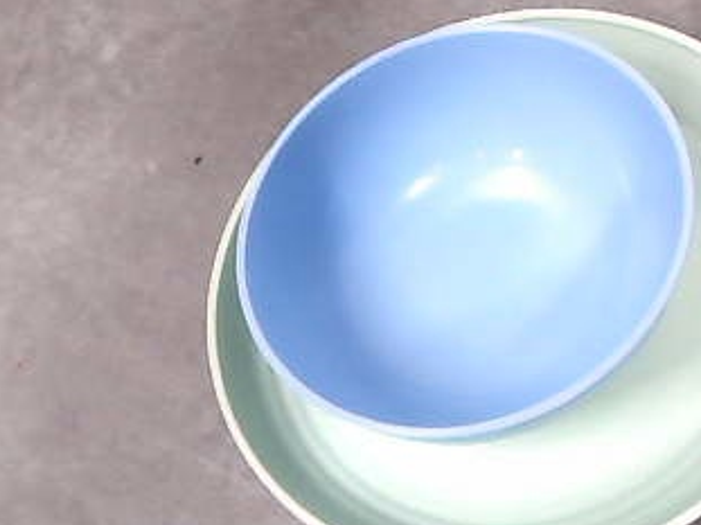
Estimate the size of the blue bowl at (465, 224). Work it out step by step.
Physical size ≈ 13.3 cm
Opposite edges: (369, 422), (563, 35)
Apparent size = √((563 − 369)² + (422 − 35)²) = 433 px
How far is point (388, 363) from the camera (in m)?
0.341
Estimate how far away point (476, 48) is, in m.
0.332
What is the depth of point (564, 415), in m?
0.329
